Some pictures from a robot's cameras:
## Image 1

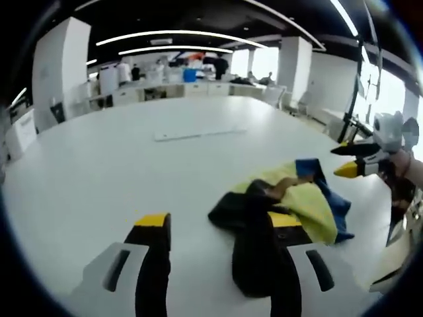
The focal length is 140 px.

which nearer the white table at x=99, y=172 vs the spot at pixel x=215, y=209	the spot at pixel x=215, y=209
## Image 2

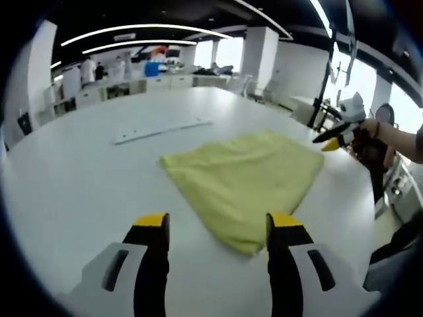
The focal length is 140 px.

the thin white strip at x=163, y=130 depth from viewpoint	34 cm
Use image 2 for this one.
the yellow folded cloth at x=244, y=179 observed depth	23 cm
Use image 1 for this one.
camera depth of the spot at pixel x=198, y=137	39 cm
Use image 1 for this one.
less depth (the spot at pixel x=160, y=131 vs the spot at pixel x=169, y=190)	the spot at pixel x=169, y=190
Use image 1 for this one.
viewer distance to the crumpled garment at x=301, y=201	16 cm
